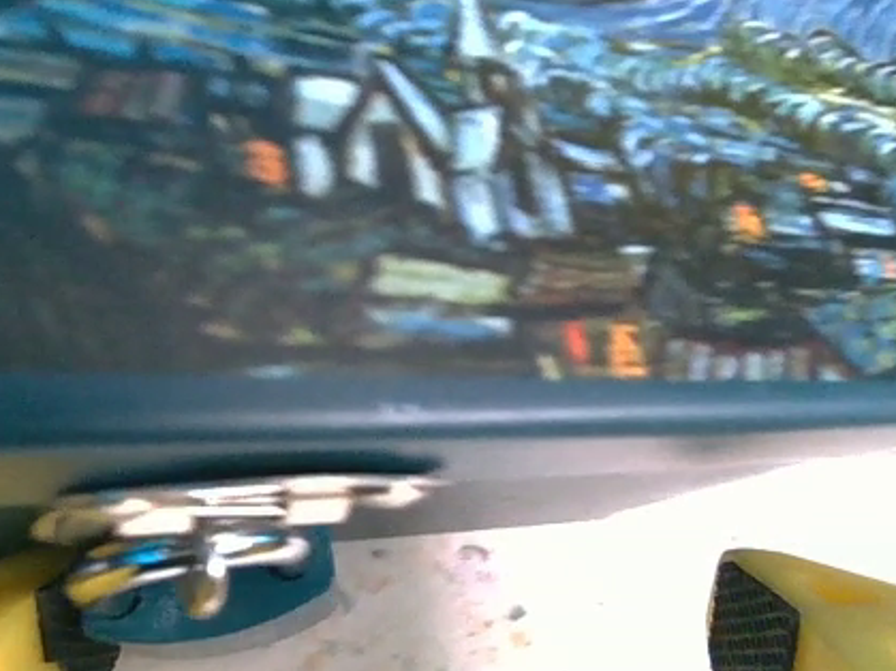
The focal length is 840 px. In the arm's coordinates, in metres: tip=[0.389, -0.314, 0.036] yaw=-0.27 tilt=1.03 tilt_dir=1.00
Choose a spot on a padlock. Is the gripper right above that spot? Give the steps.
Padlock: at (195, 554)
Spot straight below the gripper: (335, 611)
Offset right in the picture ≈ -0.027 m
Offset up in the picture ≈ -0.001 m
Picture right, in the arm's axes = (cos(yaw), sin(yaw)) = (cos(-0.27), sin(-0.27)) = (0.964, -0.267)
Picture up, in the arm's axes = (-sin(yaw), cos(yaw)) = (0.267, 0.964)
Move = offset right · picture right + offset up · picture up = -0.027 · (0.964, -0.267) + (-0.001) · (0.267, 0.964) = (-0.026, 0.006) m
Goal = tip + move = (0.389, -0.314) + (-0.026, 0.006) = (0.363, -0.308) m
Length of the move = √((-0.026)² + 0.006²) = 0.027 m
Lined up (within 0.02 m)? 0.027 ≥ 0.02, so no
